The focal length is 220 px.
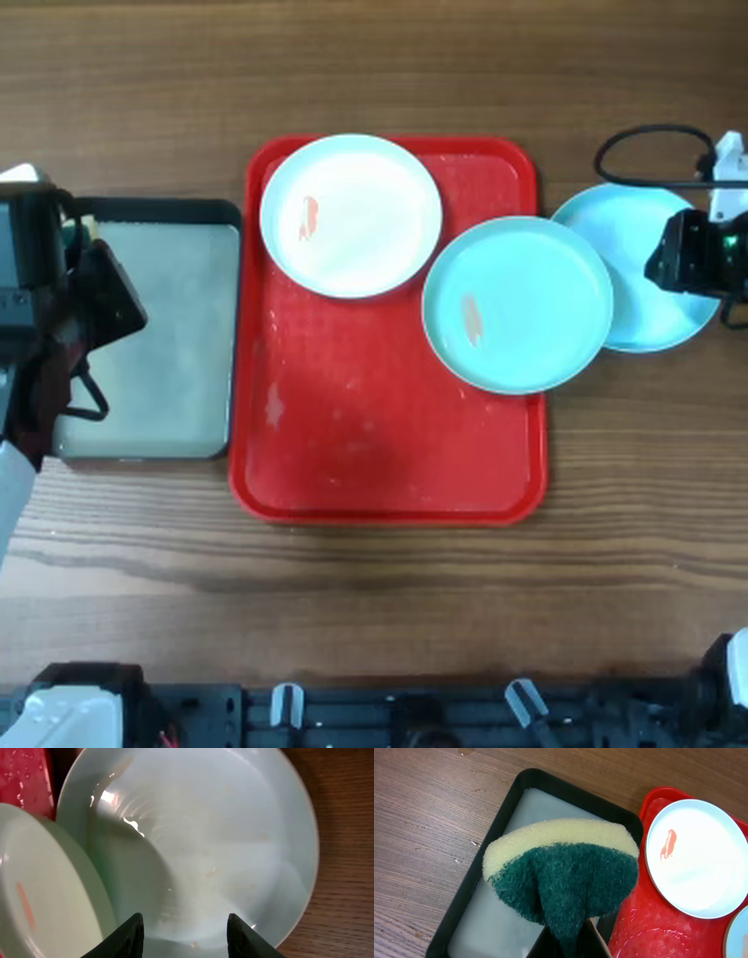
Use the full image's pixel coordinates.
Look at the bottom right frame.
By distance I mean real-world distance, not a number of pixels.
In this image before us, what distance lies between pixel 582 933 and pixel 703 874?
0.339m

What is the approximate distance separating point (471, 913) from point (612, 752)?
0.329 m

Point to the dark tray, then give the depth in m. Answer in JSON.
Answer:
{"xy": [457, 910], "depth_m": 0.256}

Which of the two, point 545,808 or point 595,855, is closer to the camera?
point 595,855

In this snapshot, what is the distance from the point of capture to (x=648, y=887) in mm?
318

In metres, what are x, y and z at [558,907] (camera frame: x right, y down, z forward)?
(-0.001, 0.019, 0.074)

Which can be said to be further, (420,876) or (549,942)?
(420,876)

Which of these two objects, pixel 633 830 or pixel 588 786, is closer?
pixel 633 830

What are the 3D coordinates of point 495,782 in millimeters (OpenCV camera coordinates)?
(-96, -104, 319)

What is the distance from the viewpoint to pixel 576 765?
0.343m

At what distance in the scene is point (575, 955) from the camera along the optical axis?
7.8 centimetres

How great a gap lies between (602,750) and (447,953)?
0.370m

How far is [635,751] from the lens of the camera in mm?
365

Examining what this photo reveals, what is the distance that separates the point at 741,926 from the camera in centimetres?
32.3

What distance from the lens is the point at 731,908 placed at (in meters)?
0.317

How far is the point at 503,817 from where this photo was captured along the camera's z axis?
0.934 feet

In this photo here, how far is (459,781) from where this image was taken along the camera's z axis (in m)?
0.312

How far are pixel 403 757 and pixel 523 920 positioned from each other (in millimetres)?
281
